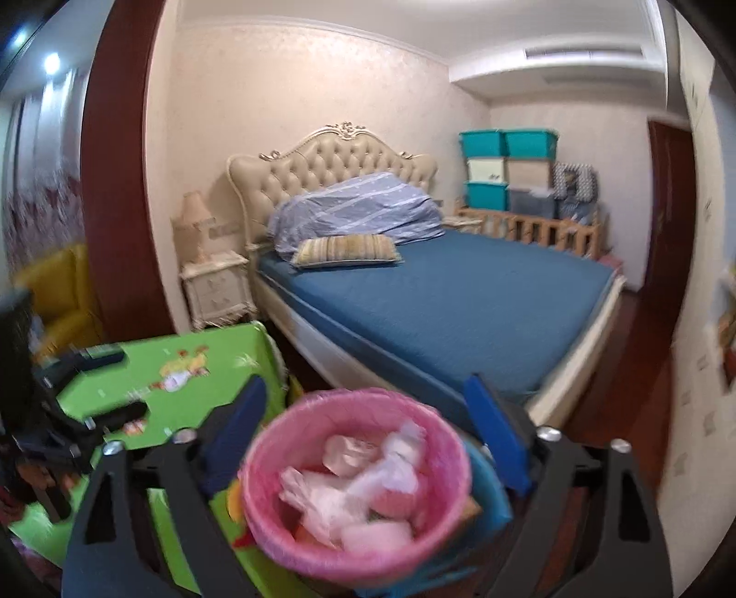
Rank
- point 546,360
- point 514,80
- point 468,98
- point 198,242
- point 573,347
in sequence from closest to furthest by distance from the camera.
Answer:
point 546,360, point 573,347, point 198,242, point 514,80, point 468,98

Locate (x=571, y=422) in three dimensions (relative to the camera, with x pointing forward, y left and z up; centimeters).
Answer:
(105.1, -101.5, -59.1)

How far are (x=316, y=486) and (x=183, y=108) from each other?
2454 millimetres

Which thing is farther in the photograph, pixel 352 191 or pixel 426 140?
pixel 426 140

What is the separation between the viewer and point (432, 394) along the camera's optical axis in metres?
0.682

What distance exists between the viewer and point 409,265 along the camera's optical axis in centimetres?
144.2

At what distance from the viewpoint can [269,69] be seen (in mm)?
1672

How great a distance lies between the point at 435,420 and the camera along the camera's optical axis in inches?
11.88

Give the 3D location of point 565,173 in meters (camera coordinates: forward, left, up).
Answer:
(2.041, -1.925, 1.259)

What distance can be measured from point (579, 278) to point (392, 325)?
3.520 ft

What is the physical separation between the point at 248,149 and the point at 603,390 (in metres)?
2.955

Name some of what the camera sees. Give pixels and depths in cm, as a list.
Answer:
- nightstand (215, 289): 168.4 cm
- green cartoon cloth (183, 368): 45.2 cm
- pink bag (354, 482): 28.1 cm

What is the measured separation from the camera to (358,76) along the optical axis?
2.104m

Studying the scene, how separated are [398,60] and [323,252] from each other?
260.9 cm

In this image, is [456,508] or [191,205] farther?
[191,205]

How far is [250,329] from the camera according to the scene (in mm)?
588

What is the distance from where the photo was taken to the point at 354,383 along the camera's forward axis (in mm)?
1012

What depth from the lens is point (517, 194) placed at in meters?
2.612
